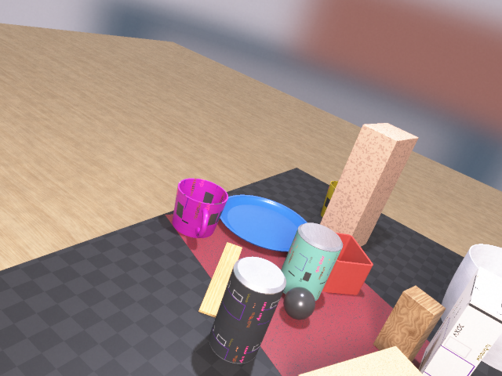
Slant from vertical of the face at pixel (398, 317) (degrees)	0
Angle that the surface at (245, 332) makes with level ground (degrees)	90
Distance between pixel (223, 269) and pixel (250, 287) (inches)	8.4
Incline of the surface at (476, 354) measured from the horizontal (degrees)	90
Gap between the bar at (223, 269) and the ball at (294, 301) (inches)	3.3
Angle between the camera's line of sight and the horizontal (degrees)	24
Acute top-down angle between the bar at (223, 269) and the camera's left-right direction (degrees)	81
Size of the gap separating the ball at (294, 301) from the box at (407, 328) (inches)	4.0
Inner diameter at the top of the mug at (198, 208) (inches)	3.4
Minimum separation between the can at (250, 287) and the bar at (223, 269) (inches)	0.6
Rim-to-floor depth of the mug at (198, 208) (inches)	2.8
